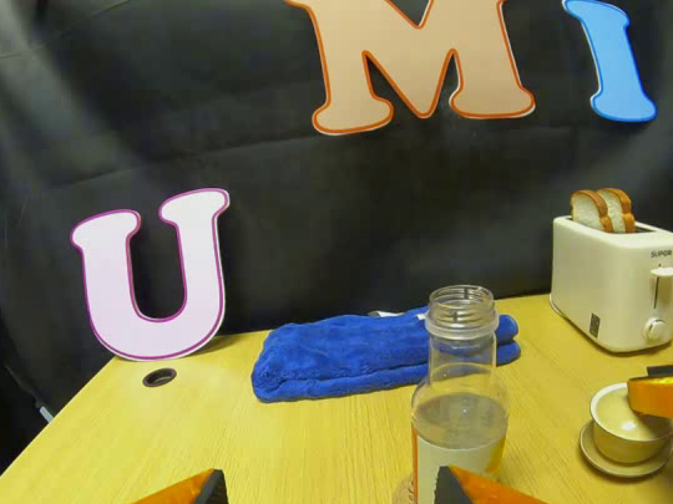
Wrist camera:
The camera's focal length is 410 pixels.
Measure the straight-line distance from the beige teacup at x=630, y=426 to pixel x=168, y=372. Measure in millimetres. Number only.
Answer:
587
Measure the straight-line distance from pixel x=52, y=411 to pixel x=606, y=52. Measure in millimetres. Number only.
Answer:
1352
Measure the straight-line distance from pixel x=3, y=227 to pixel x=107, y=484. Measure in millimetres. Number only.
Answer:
565
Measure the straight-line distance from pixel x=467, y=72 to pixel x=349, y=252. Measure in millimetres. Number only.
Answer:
362
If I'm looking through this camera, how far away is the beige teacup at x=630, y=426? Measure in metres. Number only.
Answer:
0.230
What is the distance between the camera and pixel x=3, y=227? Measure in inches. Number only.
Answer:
21.4
